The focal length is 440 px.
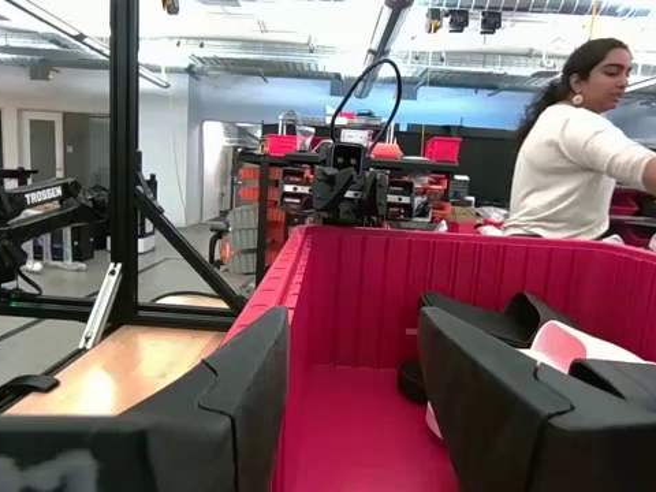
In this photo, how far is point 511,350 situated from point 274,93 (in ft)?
18.33

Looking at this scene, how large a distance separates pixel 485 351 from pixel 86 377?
600mm

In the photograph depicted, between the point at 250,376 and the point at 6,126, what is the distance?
20.684ft

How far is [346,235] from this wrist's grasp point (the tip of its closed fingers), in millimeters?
480

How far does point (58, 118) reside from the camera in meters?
5.03

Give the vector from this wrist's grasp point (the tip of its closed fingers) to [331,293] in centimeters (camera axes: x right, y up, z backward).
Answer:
(-0.2, -4.5, -48.9)

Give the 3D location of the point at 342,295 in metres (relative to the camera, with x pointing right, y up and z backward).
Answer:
(0.018, -0.067, -0.598)

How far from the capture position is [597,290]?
0.58 meters

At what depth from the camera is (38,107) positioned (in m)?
4.98

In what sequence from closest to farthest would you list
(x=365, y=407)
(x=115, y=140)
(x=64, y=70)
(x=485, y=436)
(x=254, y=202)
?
(x=485, y=436)
(x=365, y=407)
(x=115, y=140)
(x=254, y=202)
(x=64, y=70)

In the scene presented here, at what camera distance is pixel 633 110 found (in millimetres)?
5212

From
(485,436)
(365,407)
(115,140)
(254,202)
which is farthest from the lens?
(254,202)

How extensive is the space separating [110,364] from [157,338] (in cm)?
10.4

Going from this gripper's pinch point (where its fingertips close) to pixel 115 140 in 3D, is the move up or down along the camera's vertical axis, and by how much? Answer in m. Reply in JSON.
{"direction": "up", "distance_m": 0.187}

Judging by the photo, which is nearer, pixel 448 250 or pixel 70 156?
pixel 448 250

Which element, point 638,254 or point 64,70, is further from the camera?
point 64,70

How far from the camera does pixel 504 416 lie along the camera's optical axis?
6.7cm

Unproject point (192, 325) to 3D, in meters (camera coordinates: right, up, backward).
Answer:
(-0.234, -0.137, -0.746)

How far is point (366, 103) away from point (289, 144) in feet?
9.38

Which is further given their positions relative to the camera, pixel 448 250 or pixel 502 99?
pixel 502 99

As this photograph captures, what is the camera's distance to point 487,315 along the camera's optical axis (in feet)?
1.85

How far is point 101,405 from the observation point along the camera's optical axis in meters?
0.49

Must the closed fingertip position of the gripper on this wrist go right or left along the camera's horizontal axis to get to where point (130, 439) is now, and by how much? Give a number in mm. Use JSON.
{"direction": "left", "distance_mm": 21}

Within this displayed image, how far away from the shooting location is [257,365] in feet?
0.23

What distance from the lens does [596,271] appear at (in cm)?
57.9

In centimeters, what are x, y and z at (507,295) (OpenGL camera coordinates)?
(23.9, -6.7, -59.9)

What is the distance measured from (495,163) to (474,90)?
1098mm
